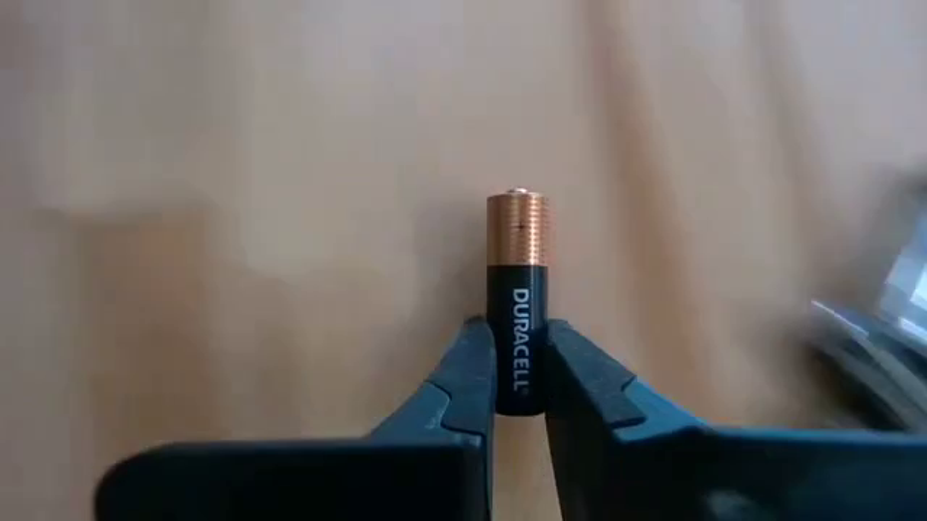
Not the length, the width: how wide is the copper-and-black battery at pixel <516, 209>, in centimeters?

1.2 centimeters

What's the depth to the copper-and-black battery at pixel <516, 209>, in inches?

3.7 inches

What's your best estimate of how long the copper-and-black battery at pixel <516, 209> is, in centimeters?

4.5 centimeters

